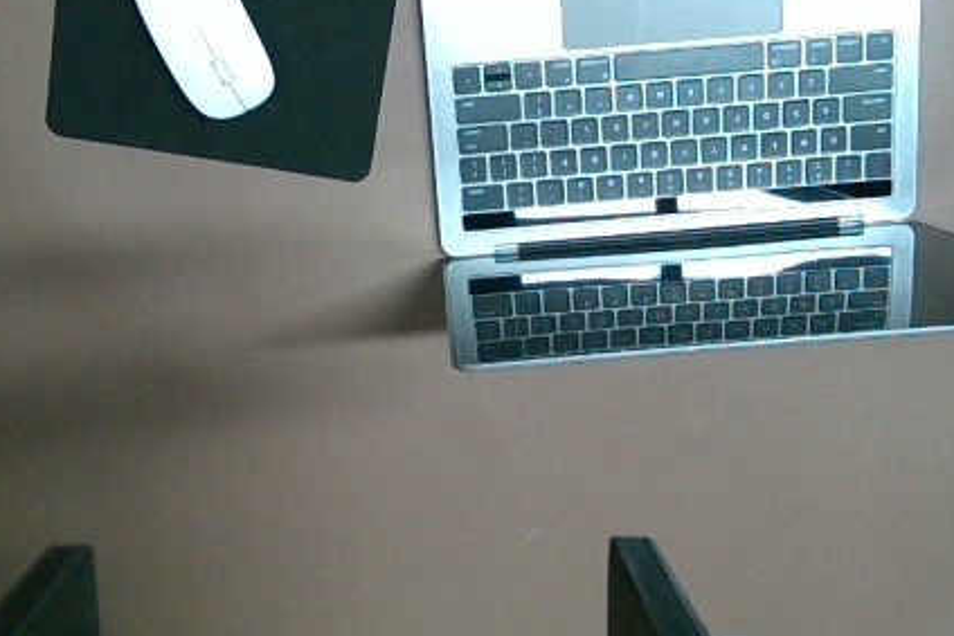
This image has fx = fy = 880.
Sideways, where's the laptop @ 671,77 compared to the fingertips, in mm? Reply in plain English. The horizontal offset in the image from the tool tip to the laptop @ 671,77 is 169 mm right.
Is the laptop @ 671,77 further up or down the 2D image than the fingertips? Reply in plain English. In the 2D image, the laptop @ 671,77 appears further up.
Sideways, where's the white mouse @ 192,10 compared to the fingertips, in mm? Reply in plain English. The horizontal offset in the image from the tool tip to the white mouse @ 192,10 is 119 mm left.
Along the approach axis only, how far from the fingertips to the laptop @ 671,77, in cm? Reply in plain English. Along the tool axis, the laptop @ 671,77 sits beyond the tool tip by 38.4 cm.
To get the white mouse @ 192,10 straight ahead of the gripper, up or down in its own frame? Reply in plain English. To aim directly at the white mouse @ 192,10, the end effector must shift, in its own frame, up.
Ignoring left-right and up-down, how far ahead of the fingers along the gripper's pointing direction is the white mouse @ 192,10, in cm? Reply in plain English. Along where the gripper points, the separation between its tips and the white mouse @ 192,10 is 36.2 cm.
